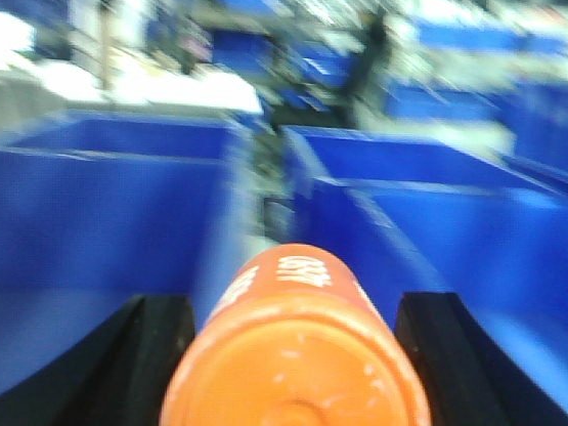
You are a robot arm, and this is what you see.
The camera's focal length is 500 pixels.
camera-nearest of the point at 162,135 and the point at 267,342	the point at 267,342
camera-nearest of the point at 347,159 and the orange cylinder near 296,379	the orange cylinder near 296,379
camera-nearest of the point at 323,390 and the point at 282,250	the point at 323,390
camera-nearest of the point at 259,358 and the point at 158,310	the point at 259,358
